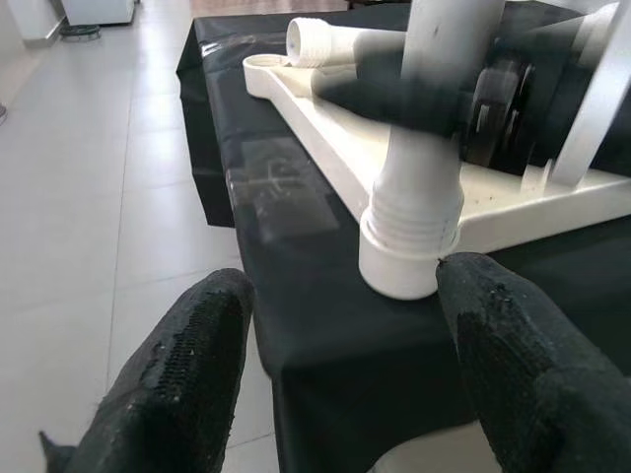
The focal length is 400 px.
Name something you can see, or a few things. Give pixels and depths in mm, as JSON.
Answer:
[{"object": "socket", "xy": [404, 246], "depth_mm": 210}]

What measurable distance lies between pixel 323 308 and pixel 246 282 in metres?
0.146

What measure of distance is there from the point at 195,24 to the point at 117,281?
2.286 ft

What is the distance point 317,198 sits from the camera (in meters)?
0.324

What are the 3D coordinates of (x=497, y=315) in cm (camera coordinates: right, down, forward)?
(3.2, 1.4, 7.0)

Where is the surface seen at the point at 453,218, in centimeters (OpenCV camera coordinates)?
(6.9, -1.0, 20.1)

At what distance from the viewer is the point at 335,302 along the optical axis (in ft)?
0.791

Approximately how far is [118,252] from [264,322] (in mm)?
1086

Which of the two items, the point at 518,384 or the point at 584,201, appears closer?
the point at 518,384

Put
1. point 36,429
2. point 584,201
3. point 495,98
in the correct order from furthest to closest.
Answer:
1. point 36,429
2. point 584,201
3. point 495,98

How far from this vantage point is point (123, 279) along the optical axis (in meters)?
1.088

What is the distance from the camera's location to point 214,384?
70mm

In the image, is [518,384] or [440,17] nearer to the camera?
[518,384]

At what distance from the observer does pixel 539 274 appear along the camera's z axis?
0.252 meters

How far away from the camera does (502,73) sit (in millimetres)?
129

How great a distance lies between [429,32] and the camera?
13.5 cm

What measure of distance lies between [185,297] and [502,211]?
21.9cm

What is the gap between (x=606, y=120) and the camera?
0.122m
